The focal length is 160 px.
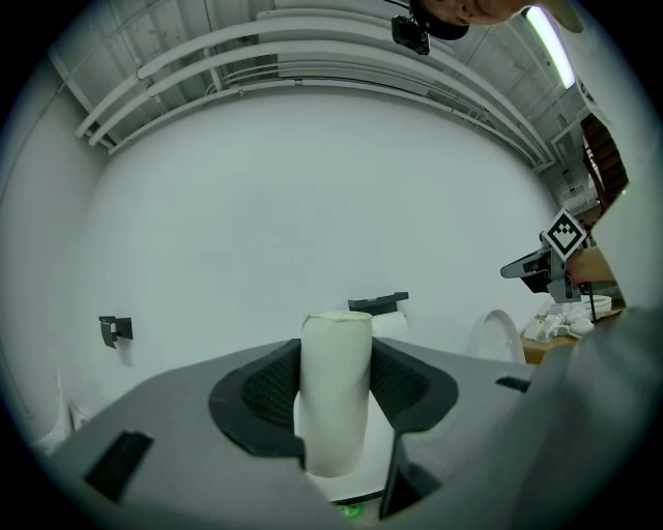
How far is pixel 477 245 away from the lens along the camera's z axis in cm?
63.4

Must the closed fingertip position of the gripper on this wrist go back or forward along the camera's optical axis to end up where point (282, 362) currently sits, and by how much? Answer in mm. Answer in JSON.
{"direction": "back", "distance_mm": 28}

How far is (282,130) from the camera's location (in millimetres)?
668

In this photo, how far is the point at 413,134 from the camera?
77.8 centimetres

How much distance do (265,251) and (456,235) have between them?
0.836 meters

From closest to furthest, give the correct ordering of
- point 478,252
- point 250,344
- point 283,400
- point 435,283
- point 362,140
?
point 283,400, point 250,344, point 435,283, point 478,252, point 362,140

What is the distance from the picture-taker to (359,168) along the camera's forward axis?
648mm

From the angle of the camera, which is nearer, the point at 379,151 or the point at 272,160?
the point at 272,160

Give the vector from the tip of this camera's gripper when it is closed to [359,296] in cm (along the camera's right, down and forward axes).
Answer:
(8.2, 6.1, 41.4)

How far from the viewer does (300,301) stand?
50.1 centimetres

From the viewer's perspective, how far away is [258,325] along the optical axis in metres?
0.470

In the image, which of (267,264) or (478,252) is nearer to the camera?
(267,264)

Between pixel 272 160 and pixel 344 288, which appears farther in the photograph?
pixel 272 160

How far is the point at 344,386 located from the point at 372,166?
0.808 m

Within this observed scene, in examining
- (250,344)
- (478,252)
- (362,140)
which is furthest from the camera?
(362,140)

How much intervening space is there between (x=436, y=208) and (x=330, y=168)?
529mm

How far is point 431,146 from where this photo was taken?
2.525 ft

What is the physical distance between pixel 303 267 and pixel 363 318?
1.462 ft

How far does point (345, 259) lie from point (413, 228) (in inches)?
12.94

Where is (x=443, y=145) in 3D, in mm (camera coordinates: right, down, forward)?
(770, -828, 800)

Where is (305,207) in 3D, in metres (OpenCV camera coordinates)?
(-0.110, -0.215, 0.575)

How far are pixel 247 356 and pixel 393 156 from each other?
3.081 feet

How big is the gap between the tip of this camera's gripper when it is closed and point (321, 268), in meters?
0.426

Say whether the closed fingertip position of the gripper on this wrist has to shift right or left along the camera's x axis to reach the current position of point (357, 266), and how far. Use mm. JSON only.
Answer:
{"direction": "right", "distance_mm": 77}

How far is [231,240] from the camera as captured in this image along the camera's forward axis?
0.519m

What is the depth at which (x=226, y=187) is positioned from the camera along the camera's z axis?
0.564 m

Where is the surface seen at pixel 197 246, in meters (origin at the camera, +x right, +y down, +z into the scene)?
(-0.536, -0.065, 0.499)
